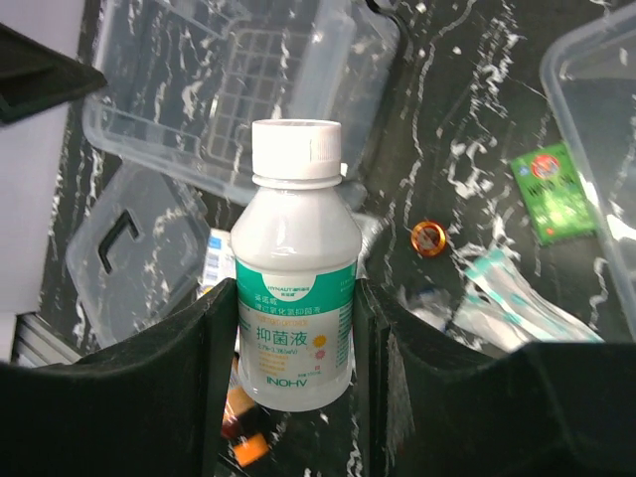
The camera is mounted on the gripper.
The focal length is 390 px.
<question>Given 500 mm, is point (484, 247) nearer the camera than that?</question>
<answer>yes</answer>
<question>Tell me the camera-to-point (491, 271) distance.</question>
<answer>I'd say 270 mm.</answer>
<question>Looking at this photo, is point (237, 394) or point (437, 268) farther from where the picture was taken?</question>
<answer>Point (237, 394) is the more distant one.</answer>
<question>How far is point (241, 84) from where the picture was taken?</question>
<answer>Depth: 393 mm.</answer>
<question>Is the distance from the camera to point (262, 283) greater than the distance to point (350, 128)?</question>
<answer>no</answer>
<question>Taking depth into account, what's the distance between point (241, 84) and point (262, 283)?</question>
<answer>It's about 326 mm.</answer>
